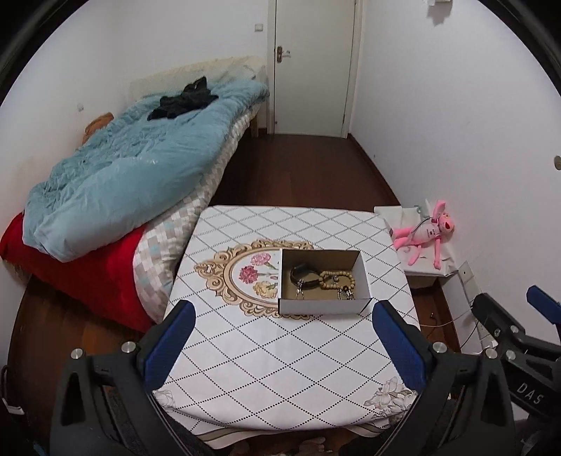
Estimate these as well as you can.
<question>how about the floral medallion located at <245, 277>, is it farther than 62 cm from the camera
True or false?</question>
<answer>false</answer>
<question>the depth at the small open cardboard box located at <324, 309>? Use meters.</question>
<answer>about 0.399 m</answer>
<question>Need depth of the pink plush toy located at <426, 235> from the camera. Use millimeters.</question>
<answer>about 848 mm</answer>
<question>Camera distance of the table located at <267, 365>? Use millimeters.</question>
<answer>about 346 mm</answer>
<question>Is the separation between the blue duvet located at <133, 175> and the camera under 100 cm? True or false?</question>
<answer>true</answer>
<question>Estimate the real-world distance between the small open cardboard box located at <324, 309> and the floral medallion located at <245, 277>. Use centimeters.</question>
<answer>about 19.0 cm</answer>
